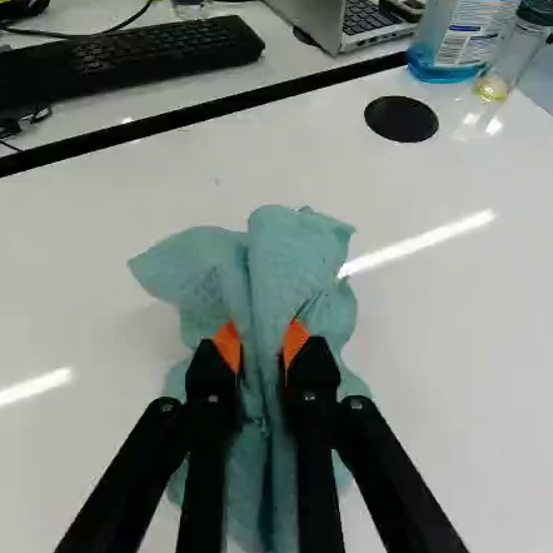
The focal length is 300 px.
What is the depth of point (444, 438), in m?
0.211
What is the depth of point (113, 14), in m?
0.494
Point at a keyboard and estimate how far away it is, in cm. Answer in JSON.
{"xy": [9, 84], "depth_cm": 34.8}
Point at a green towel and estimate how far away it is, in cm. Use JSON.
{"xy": [259, 275], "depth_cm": 13.8}
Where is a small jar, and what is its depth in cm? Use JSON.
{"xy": [538, 13], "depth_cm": 30.3}
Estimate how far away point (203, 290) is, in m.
0.157
